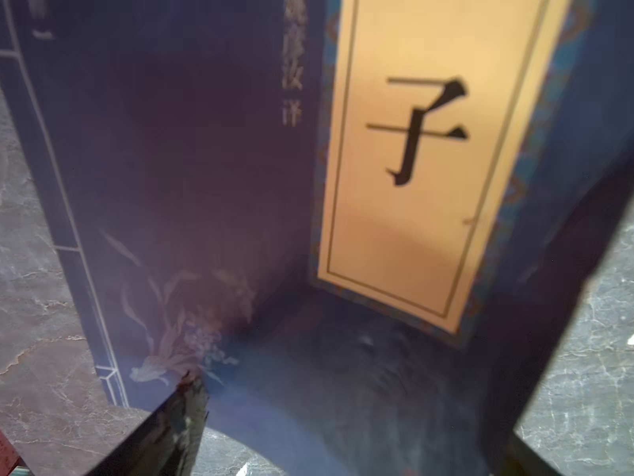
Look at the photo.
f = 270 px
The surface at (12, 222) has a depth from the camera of 155 millimeters.
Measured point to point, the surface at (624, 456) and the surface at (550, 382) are 84 millimeters apart.
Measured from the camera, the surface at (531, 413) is 167 millimeters away.
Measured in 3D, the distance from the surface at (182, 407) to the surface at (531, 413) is 203 millimeters.
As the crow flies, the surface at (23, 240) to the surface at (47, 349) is 85 millimeters.
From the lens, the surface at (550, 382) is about 156 millimeters away.
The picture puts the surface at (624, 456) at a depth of 173 millimeters.
